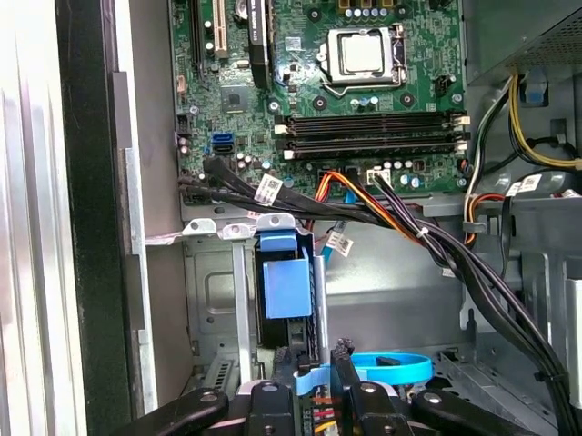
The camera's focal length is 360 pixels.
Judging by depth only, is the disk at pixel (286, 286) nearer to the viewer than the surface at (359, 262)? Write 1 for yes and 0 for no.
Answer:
1
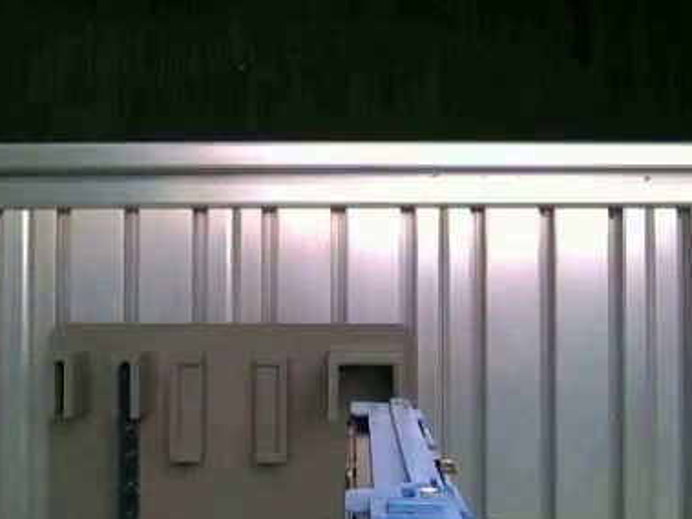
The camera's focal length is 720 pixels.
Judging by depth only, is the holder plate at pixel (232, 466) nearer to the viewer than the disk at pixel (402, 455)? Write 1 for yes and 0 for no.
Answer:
0
